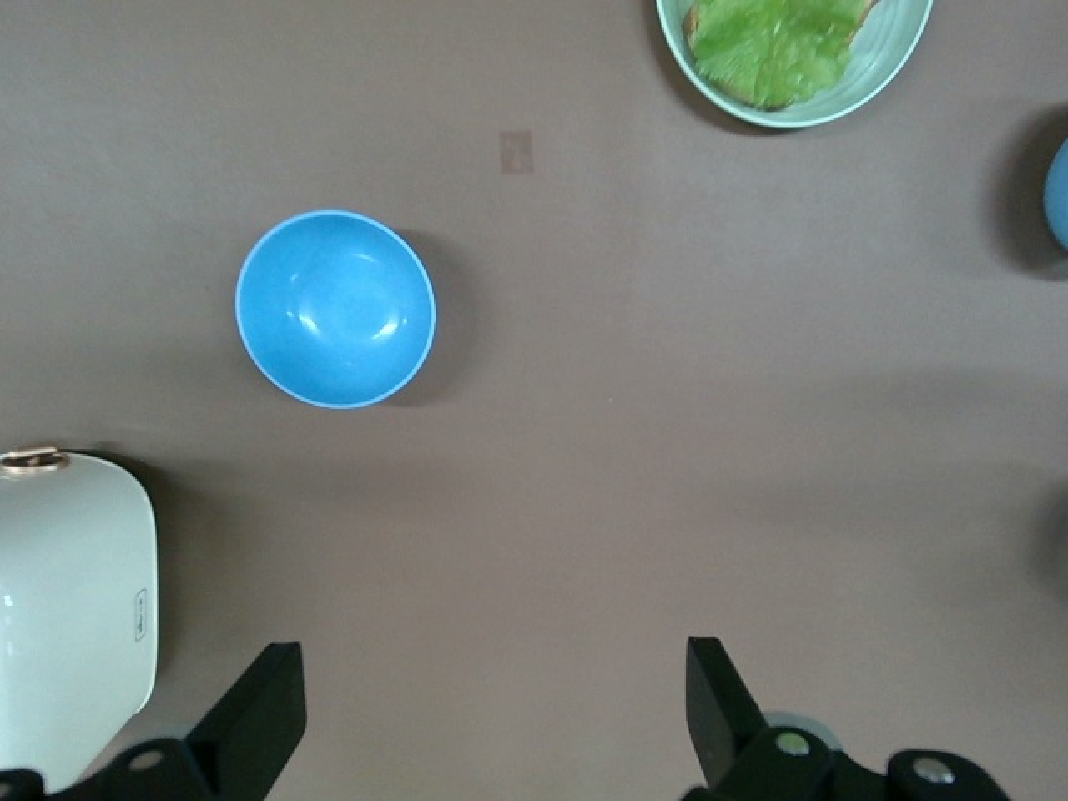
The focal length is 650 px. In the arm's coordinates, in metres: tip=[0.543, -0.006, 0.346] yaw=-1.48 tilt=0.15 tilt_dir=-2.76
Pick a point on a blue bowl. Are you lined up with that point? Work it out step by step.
Blue bowl: pixel (336, 292)
Where the gripper would land: (505, 381)
Error right in the image ≈ -0.124 m
Error up in the image ≈ 0.074 m
Image right, in the arm's axes = (cos(yaw), sin(yaw)) = (cos(-1.48), sin(-1.48)) = (0.091, -0.996)
Image up, in the arm's axes = (-sin(yaw), cos(yaw)) = (0.996, 0.091)
Move = error right · image right + error up · image up = -0.124 · (0.091, -0.996) + 0.074 · (0.996, 0.091) = (0.062, 0.130) m
Goal = tip + move = (0.543, -0.006) + (0.062, 0.130) = (0.605, 0.124) m
Length of the move = √(0.062² + 0.130²) = 0.144 m
Lined up (within 0.02 m)? 0.144 ≥ 0.02, so no
